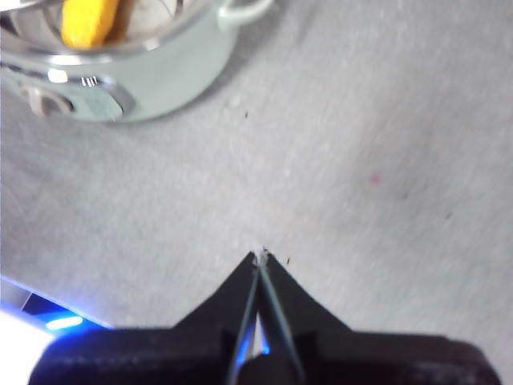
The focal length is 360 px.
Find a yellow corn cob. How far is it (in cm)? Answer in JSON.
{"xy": [87, 22], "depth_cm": 29.3}
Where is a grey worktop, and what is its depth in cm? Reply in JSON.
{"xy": [361, 160], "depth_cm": 40.4}
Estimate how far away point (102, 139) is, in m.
0.379
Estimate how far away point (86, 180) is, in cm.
37.0
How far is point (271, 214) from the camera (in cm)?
38.4
